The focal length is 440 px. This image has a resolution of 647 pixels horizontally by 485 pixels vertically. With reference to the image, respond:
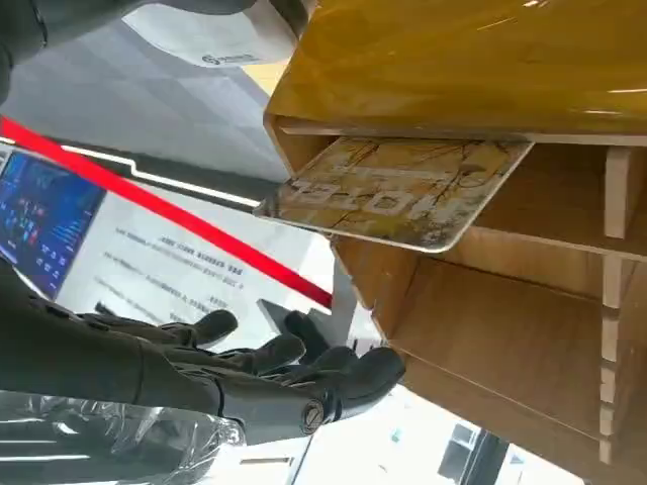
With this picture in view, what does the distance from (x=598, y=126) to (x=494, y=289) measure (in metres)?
0.135

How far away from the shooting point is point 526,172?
12.7 cm

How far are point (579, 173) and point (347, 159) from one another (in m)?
0.061

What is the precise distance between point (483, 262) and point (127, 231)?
486.0 cm

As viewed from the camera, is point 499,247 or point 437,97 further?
point 499,247

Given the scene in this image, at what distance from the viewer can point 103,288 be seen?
4444mm

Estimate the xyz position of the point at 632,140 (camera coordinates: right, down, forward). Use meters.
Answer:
(0.056, -0.019, 0.084)

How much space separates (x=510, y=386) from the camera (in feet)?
0.622

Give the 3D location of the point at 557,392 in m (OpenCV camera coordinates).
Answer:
(0.092, 0.060, 0.180)

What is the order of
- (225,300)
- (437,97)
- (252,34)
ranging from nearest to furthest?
1. (437,97)
2. (252,34)
3. (225,300)

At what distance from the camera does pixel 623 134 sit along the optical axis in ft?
0.276

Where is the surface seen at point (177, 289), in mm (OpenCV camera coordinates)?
(-1318, 423, 3827)

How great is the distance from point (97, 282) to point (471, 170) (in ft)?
16.790

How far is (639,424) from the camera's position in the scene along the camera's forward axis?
0.597ft

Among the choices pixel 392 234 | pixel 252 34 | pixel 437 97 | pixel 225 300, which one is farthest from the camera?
pixel 225 300

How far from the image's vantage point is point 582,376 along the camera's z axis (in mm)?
179

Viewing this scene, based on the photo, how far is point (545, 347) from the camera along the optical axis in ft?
0.624

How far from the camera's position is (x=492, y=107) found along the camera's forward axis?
0.100 meters

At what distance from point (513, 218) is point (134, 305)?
14.514 ft

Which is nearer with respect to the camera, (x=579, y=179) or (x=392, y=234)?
(x=392, y=234)

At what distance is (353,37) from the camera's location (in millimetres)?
136

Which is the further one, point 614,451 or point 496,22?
point 614,451

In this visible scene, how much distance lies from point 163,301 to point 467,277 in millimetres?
4004
